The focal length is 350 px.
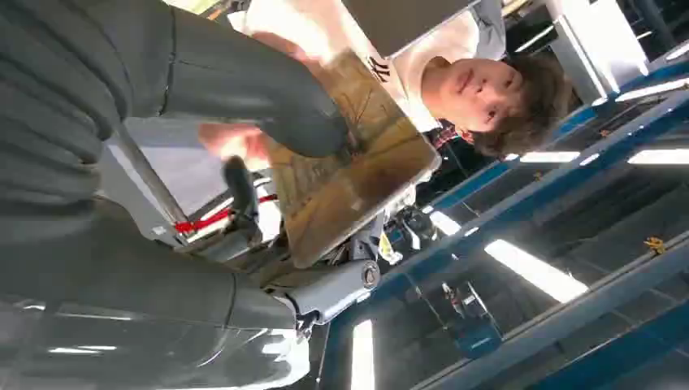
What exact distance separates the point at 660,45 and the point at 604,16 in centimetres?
81.0

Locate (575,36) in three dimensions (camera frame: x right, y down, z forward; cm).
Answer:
(311.8, -217.7, 470.5)

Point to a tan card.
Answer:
[351, 166]

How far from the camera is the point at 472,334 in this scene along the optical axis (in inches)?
71.01

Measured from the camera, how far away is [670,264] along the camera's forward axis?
5.876 feet

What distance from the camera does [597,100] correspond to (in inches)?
194.33

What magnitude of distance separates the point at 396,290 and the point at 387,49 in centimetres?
296.0

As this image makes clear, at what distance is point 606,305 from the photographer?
183.3 centimetres

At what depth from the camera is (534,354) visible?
187.4cm

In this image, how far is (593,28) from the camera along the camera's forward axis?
182.90 inches

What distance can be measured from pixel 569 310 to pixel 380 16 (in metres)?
2.088

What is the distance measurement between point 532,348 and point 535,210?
2002 millimetres

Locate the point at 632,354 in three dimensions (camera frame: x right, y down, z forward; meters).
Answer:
(1.363, 0.746, 1.651)

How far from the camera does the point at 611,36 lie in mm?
4633

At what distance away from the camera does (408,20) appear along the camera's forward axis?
0.274m
